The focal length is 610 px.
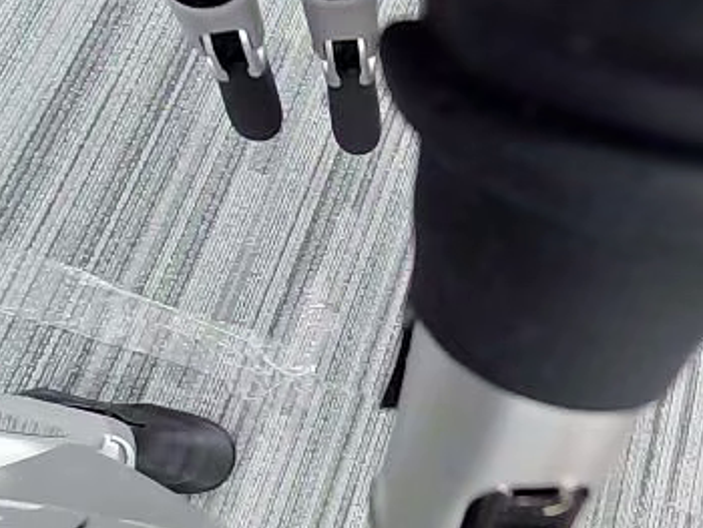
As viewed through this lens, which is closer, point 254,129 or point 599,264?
point 599,264

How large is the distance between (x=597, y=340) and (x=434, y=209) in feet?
0.064

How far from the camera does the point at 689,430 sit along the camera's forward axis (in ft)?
2.332

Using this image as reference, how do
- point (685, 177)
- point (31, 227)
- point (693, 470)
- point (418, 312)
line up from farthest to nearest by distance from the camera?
1. point (693, 470)
2. point (31, 227)
3. point (418, 312)
4. point (685, 177)

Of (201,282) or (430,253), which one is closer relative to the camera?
(430,253)

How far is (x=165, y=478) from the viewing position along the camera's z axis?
0.530 metres

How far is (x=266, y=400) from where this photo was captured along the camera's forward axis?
601mm

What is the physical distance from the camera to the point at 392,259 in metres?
0.655

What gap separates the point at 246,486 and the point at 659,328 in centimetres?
58.2

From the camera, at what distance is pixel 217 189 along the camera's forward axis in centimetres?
62.3

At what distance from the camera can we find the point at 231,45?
0.155 meters

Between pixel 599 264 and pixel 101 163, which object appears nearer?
pixel 599 264

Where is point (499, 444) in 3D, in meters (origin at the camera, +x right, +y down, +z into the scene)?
(0.016, 0.019, 0.063)

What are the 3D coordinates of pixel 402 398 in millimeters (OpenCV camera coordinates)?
(6, 16, 74)

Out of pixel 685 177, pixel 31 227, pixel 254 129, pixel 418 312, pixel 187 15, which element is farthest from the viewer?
pixel 31 227

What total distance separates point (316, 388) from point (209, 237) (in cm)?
18.0

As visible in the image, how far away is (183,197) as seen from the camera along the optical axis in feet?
2.018

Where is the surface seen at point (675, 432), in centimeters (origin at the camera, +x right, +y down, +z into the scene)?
(39.5, 20.5, 70.5)

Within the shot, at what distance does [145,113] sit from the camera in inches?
24.44

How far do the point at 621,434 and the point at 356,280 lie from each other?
0.578m

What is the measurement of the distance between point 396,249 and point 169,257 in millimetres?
226

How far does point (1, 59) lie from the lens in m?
0.604
